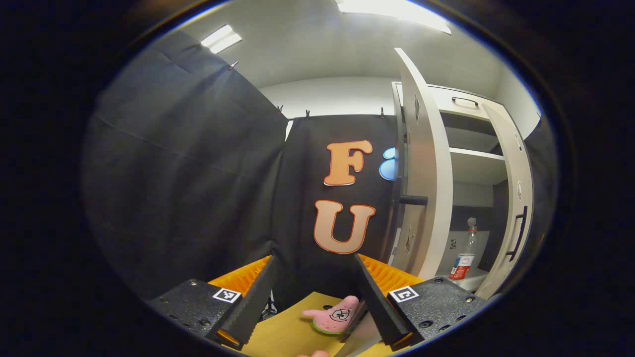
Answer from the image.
What is the depth separation between the spot at (303, 200) and the spot at (367, 73), the farther of the two (cm)? -> Estimated 41.5 centimetres.
Camera-to-spot at (409, 287) range (cm)? -> Roughly 6.8 centimetres from the viewpoint.
How far away does the spot at (287, 103) sit from the point where this was shot (cm)? -> The depth is 144.6 centimetres.
How far is it from the spot at (367, 73) over to the spot at (359, 87) (cm)? -> Approximately 39.3 centimetres.
